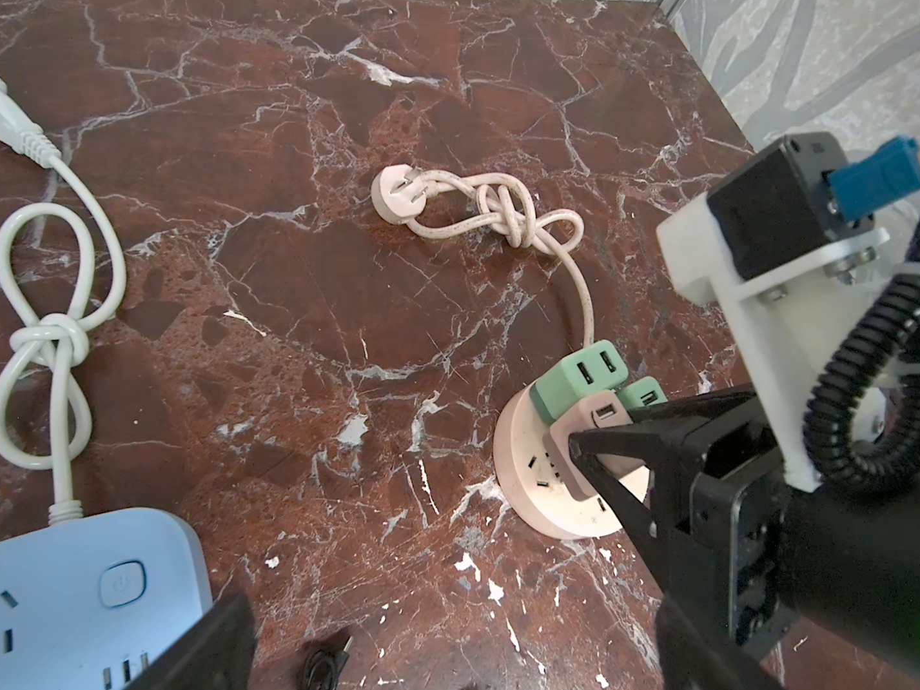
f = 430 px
If the gripper is at the image centre, which way, right or left, must it move in the image to get away from the blue power strip at (42,590)?
Right
If the blue power strip at (42,590) were slid sideways to the nearer side edge of the photo, which edge would it reach, left or right?
Left
